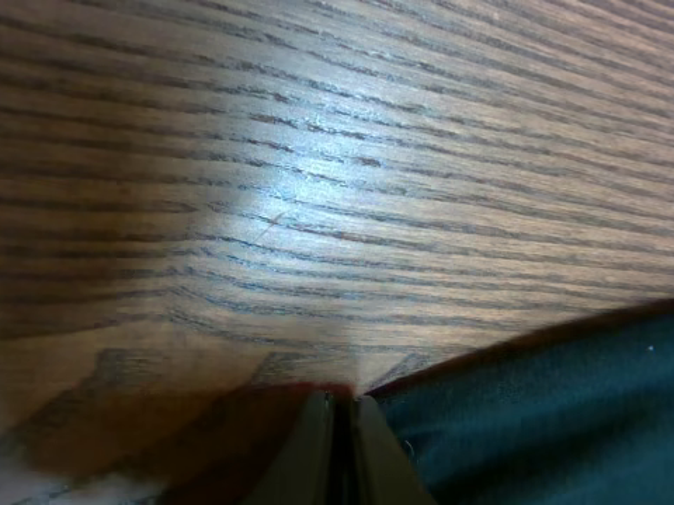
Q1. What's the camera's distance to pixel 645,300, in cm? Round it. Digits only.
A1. 12

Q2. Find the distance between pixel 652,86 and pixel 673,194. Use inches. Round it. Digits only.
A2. 1

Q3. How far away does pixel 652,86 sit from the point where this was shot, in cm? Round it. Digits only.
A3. 11

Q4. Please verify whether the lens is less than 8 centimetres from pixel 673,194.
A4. no

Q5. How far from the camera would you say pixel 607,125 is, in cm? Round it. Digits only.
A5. 11

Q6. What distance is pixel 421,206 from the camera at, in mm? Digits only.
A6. 96

